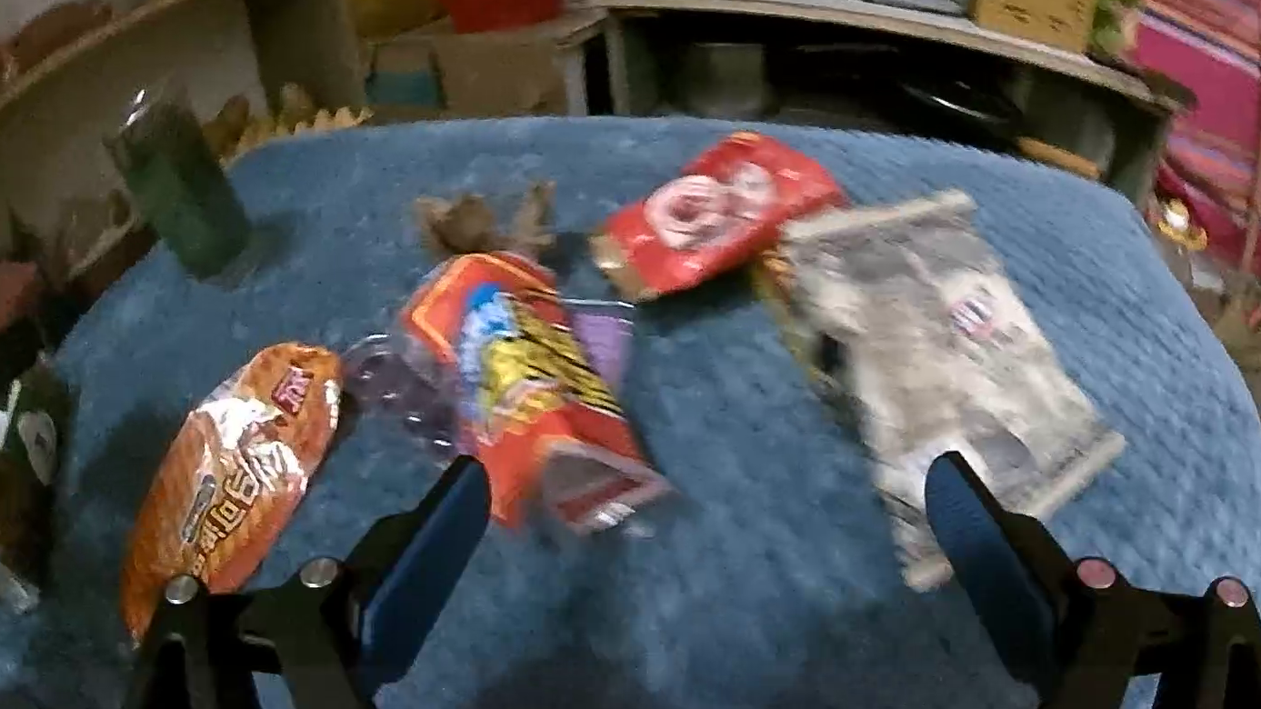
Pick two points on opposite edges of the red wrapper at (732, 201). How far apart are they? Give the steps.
Physical size ~ 9.8 cm
Endpoints: (609, 276), (807, 157)
Apparent size = sqrt((807 - 609)**2 + (276 - 157)**2) = 231 px
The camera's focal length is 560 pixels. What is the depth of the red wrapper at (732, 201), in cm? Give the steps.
Distance = focal length * physical size / apparent size = 560 * 9.8 / 231 = 23.8 cm
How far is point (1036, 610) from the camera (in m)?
0.06
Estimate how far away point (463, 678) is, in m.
0.11
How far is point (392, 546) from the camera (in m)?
0.07
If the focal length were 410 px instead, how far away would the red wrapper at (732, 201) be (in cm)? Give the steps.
Distance = focal length * physical size / apparent size = 410 * 9.8 / 231 = 17.4 cm
